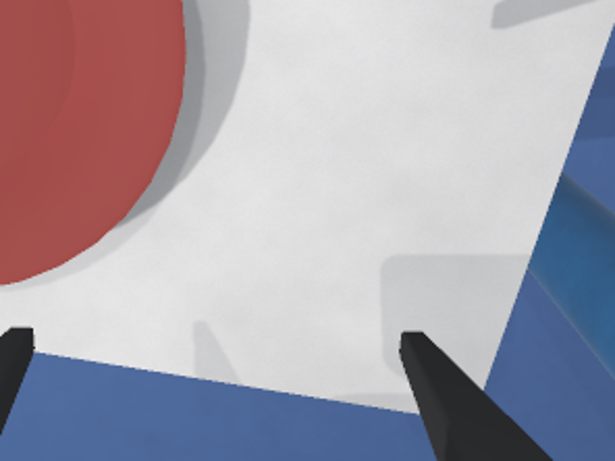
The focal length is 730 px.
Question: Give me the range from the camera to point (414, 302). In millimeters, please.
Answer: Roughly 286 mm from the viewpoint.

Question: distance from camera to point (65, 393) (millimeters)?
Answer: 1222 mm or so.

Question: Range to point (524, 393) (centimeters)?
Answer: About 128.2 cm from the camera.

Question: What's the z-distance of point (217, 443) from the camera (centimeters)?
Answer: About 128.3 cm from the camera.

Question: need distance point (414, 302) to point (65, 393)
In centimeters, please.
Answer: About 106.6 cm, straight-line.

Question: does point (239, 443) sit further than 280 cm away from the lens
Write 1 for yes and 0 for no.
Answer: 0

